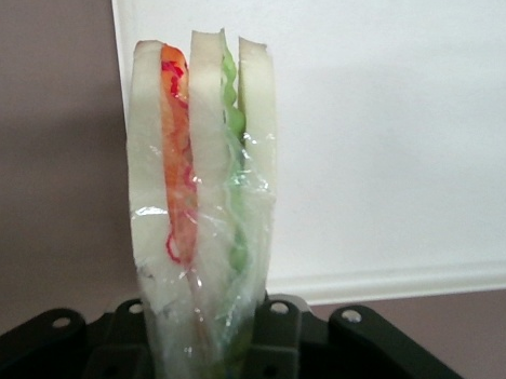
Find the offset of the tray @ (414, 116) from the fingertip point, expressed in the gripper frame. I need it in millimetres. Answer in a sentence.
Your fingertips get to the tray @ (414, 116) if you move the hand 138 millimetres right, 46 millimetres up and 152 millimetres forward.
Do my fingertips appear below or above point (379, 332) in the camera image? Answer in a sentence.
In the camera image, the fingertips are above point (379, 332).
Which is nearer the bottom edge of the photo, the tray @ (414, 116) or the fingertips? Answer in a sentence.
The fingertips are nearer the bottom of the photo than the tray @ (414, 116).
